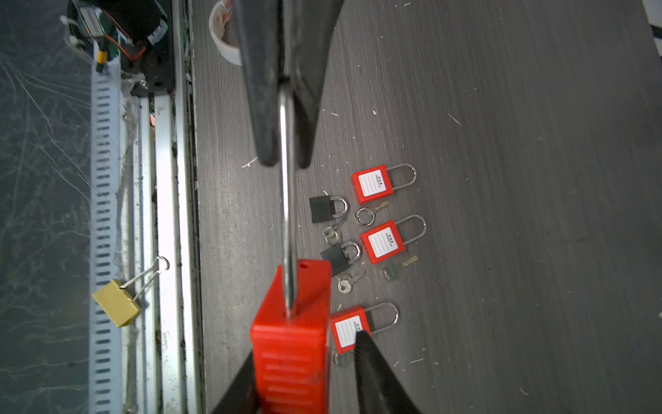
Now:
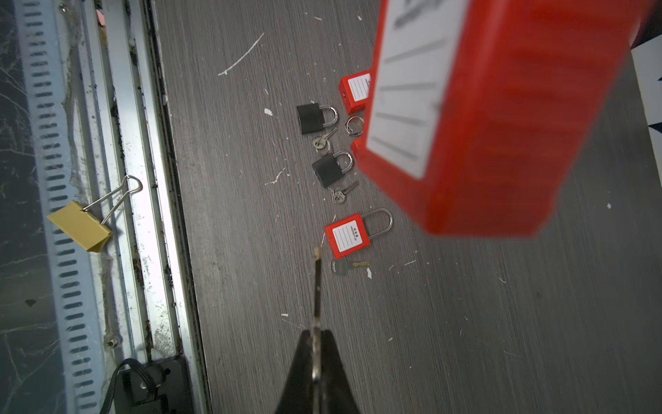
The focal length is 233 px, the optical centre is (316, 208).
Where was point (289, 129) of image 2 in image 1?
[301, 217]
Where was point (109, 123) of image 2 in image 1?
[149, 209]
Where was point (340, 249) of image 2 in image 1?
[343, 345]
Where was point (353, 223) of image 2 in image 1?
[356, 318]
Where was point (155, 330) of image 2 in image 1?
[167, 403]
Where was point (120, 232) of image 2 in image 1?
[147, 305]
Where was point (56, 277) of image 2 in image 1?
[93, 343]
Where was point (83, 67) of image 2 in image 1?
[134, 162]
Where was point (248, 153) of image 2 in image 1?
[262, 239]
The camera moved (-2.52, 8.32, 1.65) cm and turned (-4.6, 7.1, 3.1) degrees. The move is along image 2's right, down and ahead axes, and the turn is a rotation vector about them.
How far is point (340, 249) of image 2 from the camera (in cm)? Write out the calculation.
Match in image 1: (343, 345)
Lens distortion: small, but non-square pixels can throw off triangulation
Depth by eye: about 27.4 cm
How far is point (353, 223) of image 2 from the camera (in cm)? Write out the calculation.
Match in image 1: (356, 318)
Lens distortion: small, but non-square pixels can throw off triangulation
Depth by eye: about 27.8 cm
